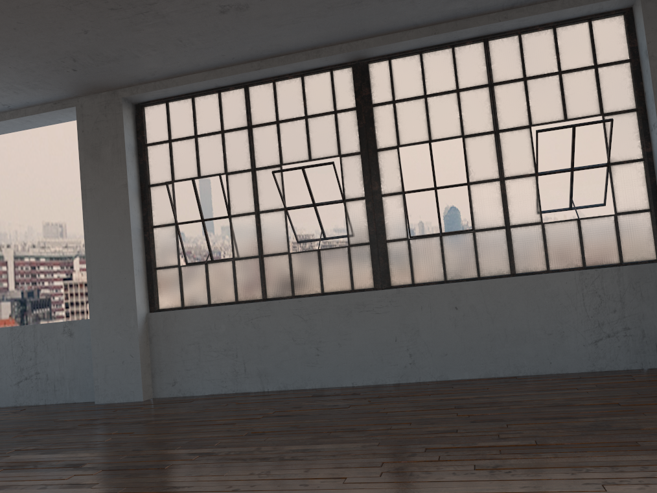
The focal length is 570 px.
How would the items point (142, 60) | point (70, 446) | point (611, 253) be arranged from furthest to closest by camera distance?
point (142, 60) > point (611, 253) > point (70, 446)

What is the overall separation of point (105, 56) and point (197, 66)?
0.85m

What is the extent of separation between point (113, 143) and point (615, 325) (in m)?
5.21

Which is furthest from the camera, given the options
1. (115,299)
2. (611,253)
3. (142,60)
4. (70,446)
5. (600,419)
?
(115,299)

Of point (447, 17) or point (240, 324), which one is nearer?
point (447, 17)

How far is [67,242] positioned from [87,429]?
6.46 metres

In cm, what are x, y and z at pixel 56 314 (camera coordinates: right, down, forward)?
(-470, 117, 990)

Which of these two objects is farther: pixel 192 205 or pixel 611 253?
pixel 192 205

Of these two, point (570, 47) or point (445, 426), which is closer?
point (445, 426)

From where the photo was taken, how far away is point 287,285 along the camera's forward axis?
5784 mm

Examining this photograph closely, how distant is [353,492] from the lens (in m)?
2.41

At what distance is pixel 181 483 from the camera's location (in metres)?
2.79

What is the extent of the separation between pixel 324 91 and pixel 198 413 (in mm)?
3309

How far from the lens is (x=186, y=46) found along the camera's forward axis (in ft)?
17.4

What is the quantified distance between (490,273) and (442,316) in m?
0.59

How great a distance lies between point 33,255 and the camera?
9.77m

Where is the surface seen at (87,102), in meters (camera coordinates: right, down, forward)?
(-2.58, -1.54, 6.20)

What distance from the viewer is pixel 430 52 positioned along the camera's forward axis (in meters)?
5.61

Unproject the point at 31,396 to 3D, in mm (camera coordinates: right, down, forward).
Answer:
(-3289, 1654, 6322)

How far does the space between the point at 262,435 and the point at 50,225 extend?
25.9 ft

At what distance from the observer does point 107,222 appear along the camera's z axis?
604 cm

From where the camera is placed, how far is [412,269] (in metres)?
5.48

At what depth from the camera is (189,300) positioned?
237 inches
